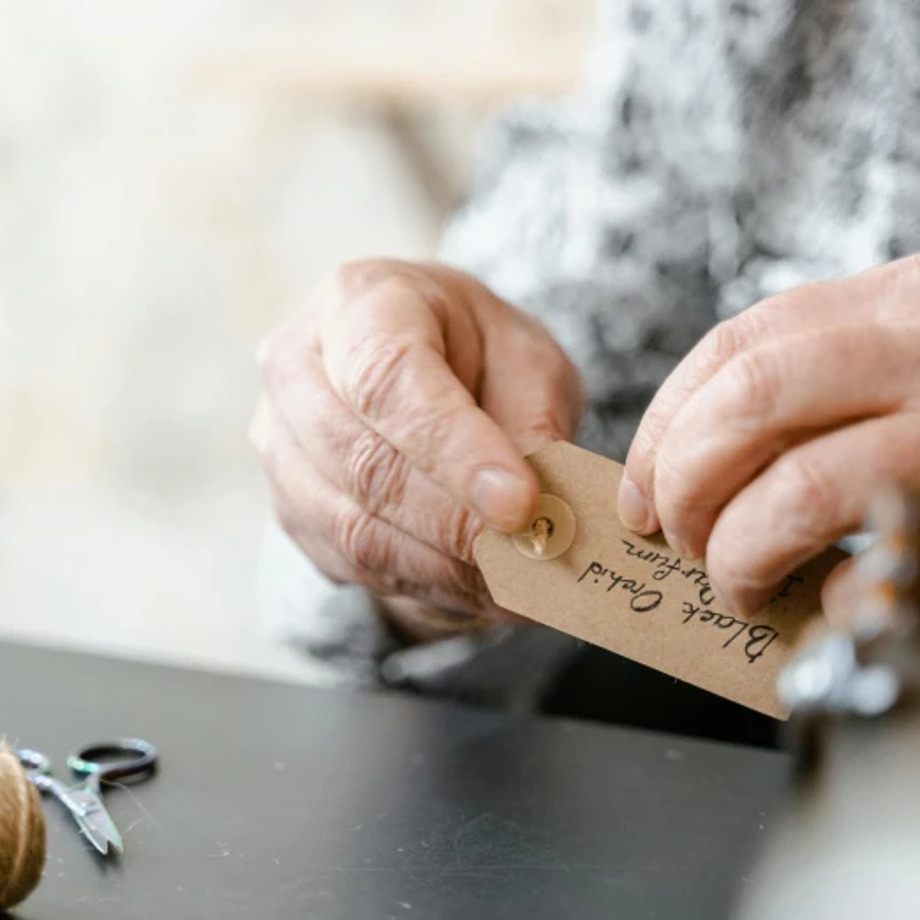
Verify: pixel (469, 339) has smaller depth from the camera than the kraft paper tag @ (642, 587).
no
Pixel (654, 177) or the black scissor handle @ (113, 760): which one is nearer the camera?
black scissor handle @ (113, 760)
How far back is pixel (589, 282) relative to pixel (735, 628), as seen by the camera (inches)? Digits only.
13
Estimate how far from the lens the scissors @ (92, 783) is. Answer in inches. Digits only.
27
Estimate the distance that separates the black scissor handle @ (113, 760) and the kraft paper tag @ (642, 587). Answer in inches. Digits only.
7
